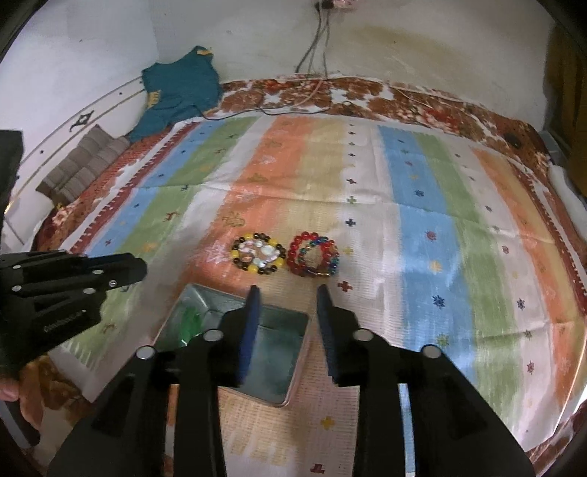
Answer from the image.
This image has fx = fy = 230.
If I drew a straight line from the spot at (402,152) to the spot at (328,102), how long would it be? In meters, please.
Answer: Approx. 0.382m.
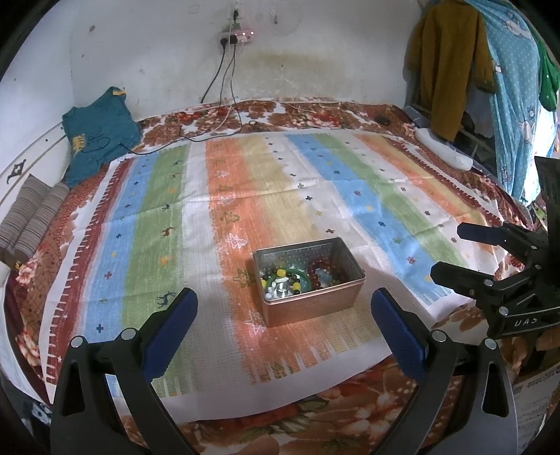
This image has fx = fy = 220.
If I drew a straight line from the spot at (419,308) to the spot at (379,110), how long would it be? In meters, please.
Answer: Approx. 1.240m.
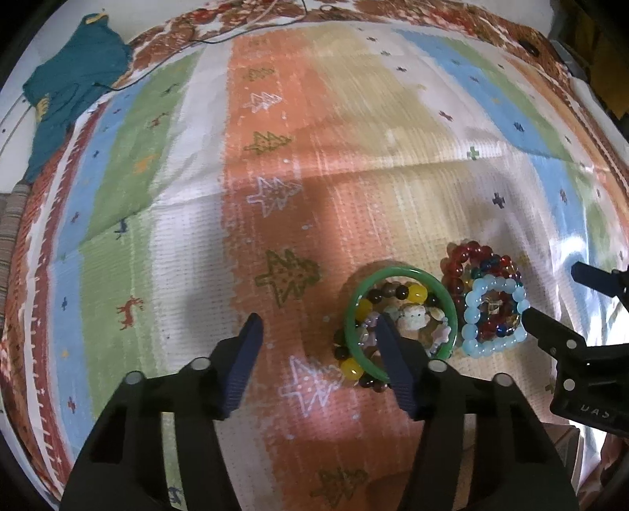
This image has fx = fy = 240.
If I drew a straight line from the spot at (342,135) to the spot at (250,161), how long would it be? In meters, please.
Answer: Approx. 0.083m.
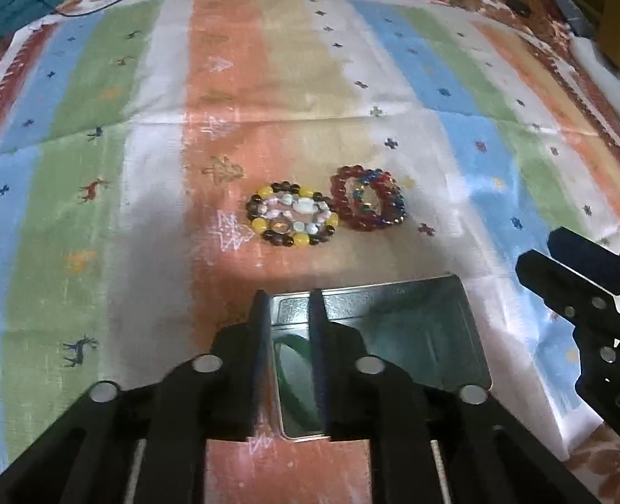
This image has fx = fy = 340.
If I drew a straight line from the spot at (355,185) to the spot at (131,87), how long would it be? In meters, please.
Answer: Approx. 0.309m.
